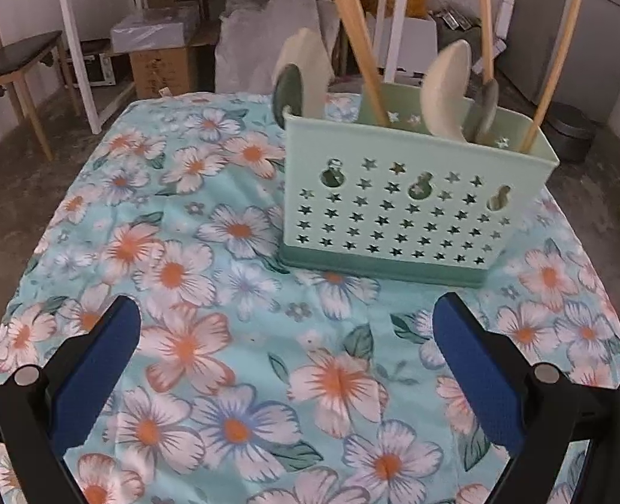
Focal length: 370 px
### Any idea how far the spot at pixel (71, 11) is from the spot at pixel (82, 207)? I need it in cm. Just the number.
110.8

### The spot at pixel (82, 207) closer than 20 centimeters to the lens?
No

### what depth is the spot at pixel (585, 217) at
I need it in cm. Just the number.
111.5

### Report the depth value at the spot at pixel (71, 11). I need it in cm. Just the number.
86.9

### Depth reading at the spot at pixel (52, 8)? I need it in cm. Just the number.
120.5

